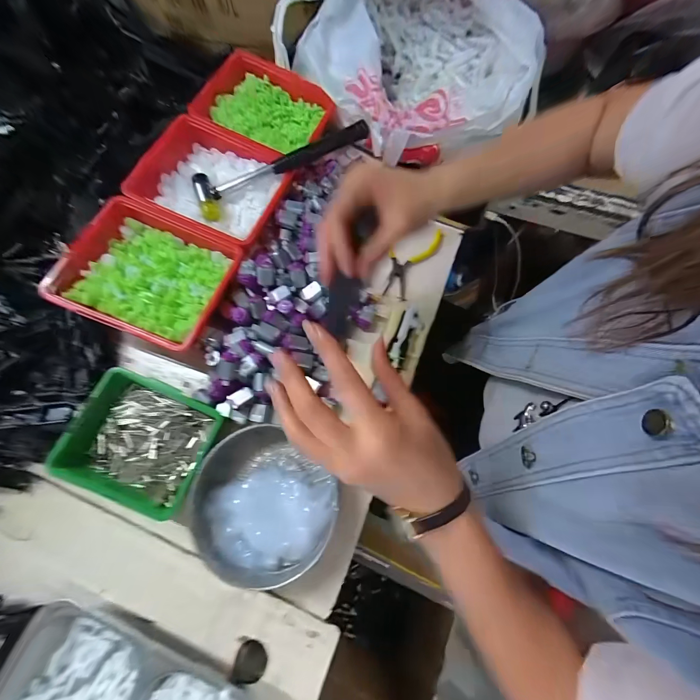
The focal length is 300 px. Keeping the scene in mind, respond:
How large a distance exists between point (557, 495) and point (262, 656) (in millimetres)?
307

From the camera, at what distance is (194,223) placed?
0.363 metres

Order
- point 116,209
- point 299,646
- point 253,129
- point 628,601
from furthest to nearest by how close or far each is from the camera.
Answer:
point 253,129 > point 116,209 > point 299,646 > point 628,601

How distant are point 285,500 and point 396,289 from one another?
28.1 cm

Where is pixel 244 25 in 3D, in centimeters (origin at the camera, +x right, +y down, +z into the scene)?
(-14.9, -45.9, 42.8)

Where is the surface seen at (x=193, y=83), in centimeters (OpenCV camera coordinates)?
(-24.9, -42.4, 48.0)

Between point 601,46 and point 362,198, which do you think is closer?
point 362,198

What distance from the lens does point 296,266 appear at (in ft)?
1.158

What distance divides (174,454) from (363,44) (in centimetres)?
61.9

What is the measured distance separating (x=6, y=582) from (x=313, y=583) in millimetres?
303

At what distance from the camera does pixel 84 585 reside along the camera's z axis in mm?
300

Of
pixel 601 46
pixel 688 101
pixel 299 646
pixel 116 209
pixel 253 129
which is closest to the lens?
pixel 688 101

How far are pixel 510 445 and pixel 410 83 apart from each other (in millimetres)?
543

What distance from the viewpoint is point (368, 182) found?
0.231 metres

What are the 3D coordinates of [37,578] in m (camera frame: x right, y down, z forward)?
(-0.311, 0.228, 0.301)

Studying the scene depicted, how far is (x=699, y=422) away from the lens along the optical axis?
0.162m

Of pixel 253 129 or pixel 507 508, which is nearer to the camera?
pixel 507 508

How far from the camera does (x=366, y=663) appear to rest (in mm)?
655

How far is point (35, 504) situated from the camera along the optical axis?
1.052ft

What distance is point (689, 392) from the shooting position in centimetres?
16.9

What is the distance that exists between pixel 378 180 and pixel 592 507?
10.77 inches

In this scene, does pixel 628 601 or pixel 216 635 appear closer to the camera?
pixel 628 601

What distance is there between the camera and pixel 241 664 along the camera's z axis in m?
0.281
